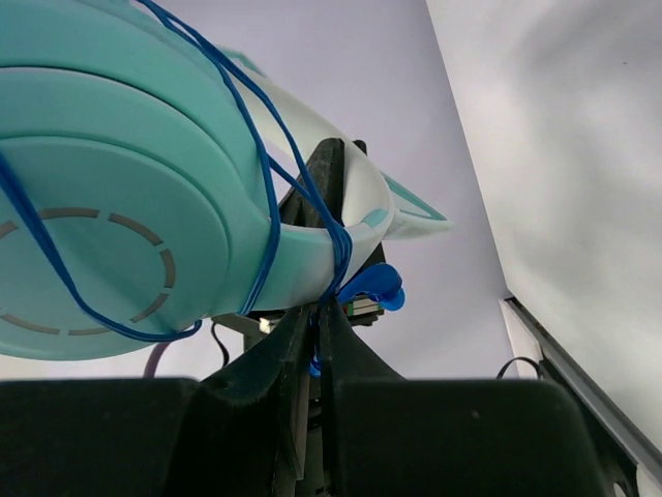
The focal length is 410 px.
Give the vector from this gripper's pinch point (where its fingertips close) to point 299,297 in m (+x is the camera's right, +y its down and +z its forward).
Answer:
(-0.006, -0.003, -0.007)

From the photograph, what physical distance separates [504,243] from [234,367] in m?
0.520

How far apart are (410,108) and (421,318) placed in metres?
0.344

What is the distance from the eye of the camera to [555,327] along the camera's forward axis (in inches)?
16.13

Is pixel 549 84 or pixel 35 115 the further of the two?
pixel 549 84

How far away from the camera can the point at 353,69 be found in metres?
0.635

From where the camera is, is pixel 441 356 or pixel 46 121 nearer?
pixel 46 121

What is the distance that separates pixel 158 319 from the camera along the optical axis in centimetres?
11.9

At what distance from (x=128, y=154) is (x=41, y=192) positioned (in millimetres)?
20

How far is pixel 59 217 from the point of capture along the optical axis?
0.092 metres

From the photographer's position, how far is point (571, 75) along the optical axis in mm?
218

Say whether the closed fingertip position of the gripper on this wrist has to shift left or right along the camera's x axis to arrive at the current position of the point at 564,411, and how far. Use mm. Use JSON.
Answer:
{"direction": "right", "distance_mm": 23}

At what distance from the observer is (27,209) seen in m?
0.086

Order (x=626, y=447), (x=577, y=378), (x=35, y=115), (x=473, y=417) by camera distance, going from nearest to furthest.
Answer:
(x=473, y=417), (x=35, y=115), (x=626, y=447), (x=577, y=378)

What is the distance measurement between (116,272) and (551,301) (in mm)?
397

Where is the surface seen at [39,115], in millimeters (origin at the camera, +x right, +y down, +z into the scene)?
(-58, -27, 80)

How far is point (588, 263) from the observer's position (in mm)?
274

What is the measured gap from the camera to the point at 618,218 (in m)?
0.216

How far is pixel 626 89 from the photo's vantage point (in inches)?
6.87

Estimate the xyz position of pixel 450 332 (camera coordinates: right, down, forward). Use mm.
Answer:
(200, 139, 697)

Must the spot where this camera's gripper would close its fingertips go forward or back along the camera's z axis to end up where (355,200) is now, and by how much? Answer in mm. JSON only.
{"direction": "forward", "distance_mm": 48}

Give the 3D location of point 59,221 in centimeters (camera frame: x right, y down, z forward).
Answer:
(-6.2, -0.7, 9.2)

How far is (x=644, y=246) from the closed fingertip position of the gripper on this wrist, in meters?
0.167

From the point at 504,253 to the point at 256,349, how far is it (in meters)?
0.530

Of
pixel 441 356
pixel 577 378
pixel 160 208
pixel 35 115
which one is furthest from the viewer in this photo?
pixel 441 356

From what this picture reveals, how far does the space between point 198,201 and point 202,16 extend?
68.7 cm
